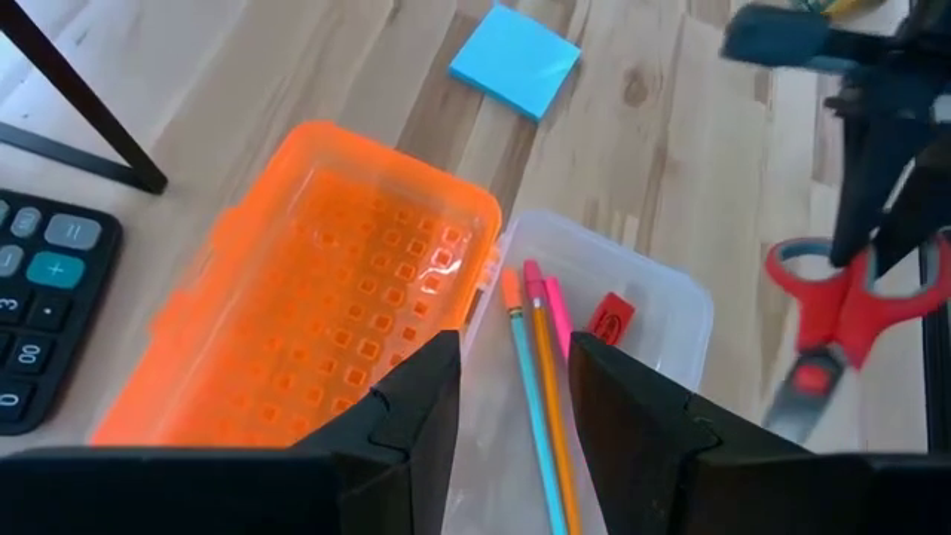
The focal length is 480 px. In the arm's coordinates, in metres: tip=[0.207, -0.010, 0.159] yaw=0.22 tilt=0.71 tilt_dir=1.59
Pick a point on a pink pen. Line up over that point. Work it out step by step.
Pink pen: at (553, 287)
Going straight down, the gripper lands at: (443, 410)
Offset right in the picture: about 0.065 m
Offset up in the picture: about 0.074 m
Picture right, in the arm's axes = (cos(yaw), sin(yaw)) = (cos(0.22), sin(0.22)) = (0.976, 0.218)
Picture up, in the arm's axes = (-sin(yaw), cos(yaw)) = (-0.218, 0.976)
Move = offset right * picture right + offset up * picture up = 0.065 * (0.976, 0.218) + 0.074 * (-0.218, 0.976) = (0.047, 0.086) m
New position = tip + move = (0.207, -0.010) + (0.047, 0.086) = (0.254, 0.076) m
Distance to move = sqrt(0.047^2 + 0.086^2) = 0.098 m
Lined up already (within 0.02 m)? 0.098 >= 0.02, so no
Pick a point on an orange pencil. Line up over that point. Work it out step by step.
Orange pencil: at (529, 269)
Going straight down, the gripper lands at: (443, 410)
Offset right in the picture: about 0.051 m
Offset up in the picture: about 0.085 m
Picture right, in the arm's axes = (cos(yaw), sin(yaw)) = (cos(0.22), sin(0.22)) = (0.976, 0.218)
Picture up, in the arm's axes = (-sin(yaw), cos(yaw)) = (-0.218, 0.976)
Move = offset right * picture right + offset up * picture up = 0.051 * (0.976, 0.218) + 0.085 * (-0.218, 0.976) = (0.031, 0.094) m
New position = tip + move = (0.207, -0.010) + (0.031, 0.094) = (0.238, 0.084) m
Distance to move = sqrt(0.031^2 + 0.094^2) = 0.099 m
Lined up already (within 0.02 m)? 0.099 >= 0.02, so no
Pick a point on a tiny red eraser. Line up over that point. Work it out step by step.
Tiny red eraser: at (612, 317)
Going straight down, the gripper lands at: (443, 410)
Offset right in the picture: about 0.103 m
Offset up in the picture: about 0.057 m
Picture right, in the arm's axes = (cos(yaw), sin(yaw)) = (cos(0.22), sin(0.22)) = (0.976, 0.218)
Picture up, in the arm's axes = (-sin(yaw), cos(yaw)) = (-0.218, 0.976)
Move = offset right * picture right + offset up * picture up = 0.103 * (0.976, 0.218) + 0.057 * (-0.218, 0.976) = (0.088, 0.078) m
New position = tip + move = (0.207, -0.010) + (0.088, 0.078) = (0.295, 0.068) m
Distance to move = sqrt(0.088^2 + 0.078^2) = 0.118 m
Lined up already (within 0.02 m)? 0.118 >= 0.02, so no
